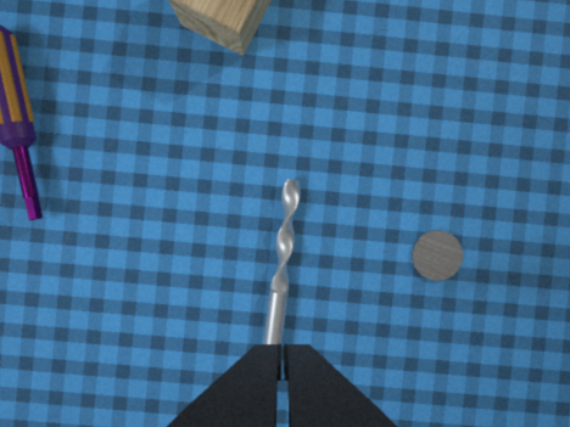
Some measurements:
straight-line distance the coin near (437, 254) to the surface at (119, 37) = 177 mm
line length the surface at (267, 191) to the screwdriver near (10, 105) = 116 mm
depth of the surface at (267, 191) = 207 mm
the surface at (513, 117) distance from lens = 210 mm
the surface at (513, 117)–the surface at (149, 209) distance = 174 mm
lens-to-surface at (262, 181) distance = 207 mm
